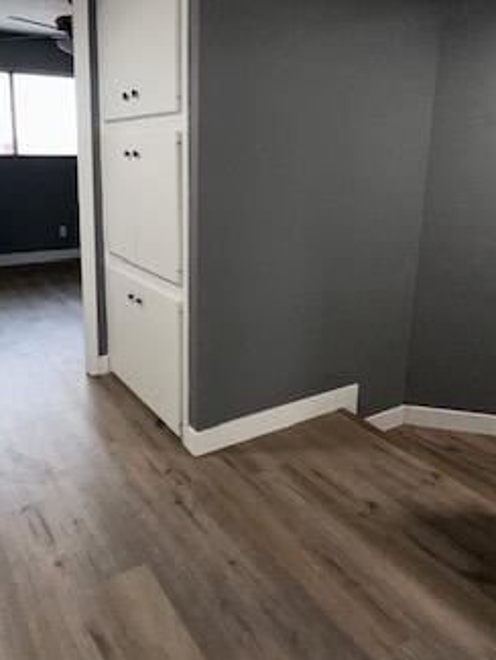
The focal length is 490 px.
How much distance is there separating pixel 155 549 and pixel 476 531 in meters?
1.18

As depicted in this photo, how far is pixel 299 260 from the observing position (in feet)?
7.87

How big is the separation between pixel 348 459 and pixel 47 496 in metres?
1.31

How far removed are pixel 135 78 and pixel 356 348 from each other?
184cm

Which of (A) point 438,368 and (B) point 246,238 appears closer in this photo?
(B) point 246,238

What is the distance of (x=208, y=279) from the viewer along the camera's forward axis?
2128mm

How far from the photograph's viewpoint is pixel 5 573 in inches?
66.4

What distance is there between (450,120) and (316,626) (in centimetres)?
249

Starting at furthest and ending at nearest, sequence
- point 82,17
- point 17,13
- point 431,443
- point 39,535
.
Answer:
point 17,13 > point 431,443 > point 82,17 > point 39,535

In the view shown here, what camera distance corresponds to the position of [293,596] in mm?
1704

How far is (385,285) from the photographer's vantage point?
287 cm

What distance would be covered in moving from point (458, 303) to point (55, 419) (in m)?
2.38

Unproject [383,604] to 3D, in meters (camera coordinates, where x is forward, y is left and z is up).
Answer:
(1.70, -0.40, -0.81)

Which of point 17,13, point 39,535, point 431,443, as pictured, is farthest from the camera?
point 17,13

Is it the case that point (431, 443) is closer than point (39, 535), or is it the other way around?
point (39, 535)

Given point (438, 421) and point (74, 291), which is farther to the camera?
point (74, 291)

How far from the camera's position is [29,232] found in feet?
18.5

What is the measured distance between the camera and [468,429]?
3.29 meters

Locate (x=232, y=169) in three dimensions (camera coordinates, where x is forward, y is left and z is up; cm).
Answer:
(203, 7, 71)

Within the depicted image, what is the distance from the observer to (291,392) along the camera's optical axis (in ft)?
8.58

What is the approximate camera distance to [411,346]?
10.4ft

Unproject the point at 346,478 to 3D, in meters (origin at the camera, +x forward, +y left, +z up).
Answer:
(2.29, -0.41, -0.60)

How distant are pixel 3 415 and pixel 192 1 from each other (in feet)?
7.26
